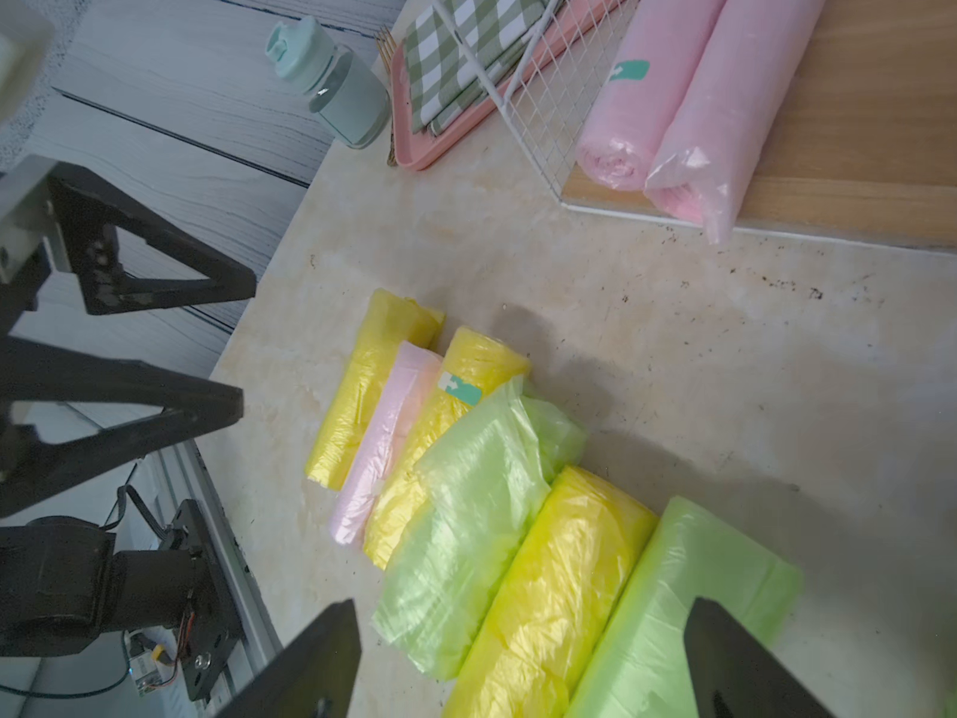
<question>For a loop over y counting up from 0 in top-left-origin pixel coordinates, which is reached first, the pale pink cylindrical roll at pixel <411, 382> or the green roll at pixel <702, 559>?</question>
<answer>The pale pink cylindrical roll</answer>
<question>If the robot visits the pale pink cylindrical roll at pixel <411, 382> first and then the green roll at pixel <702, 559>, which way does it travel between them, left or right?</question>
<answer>Right</answer>
